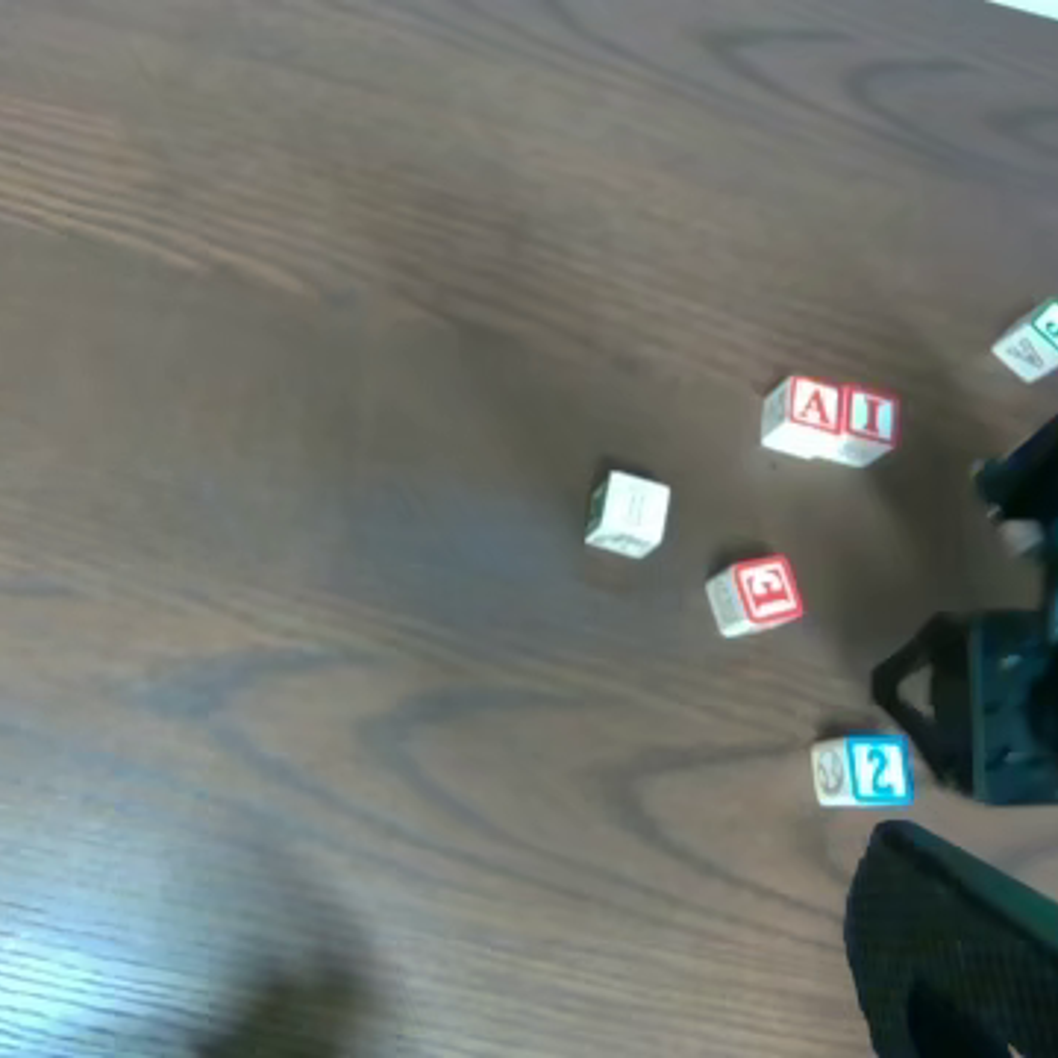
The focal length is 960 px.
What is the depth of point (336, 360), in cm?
49.4
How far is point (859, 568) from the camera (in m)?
0.497
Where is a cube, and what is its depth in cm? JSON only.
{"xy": [1047, 336], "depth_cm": 52.4}
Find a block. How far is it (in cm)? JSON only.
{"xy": [627, 498], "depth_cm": 45.8}
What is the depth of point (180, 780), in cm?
42.1
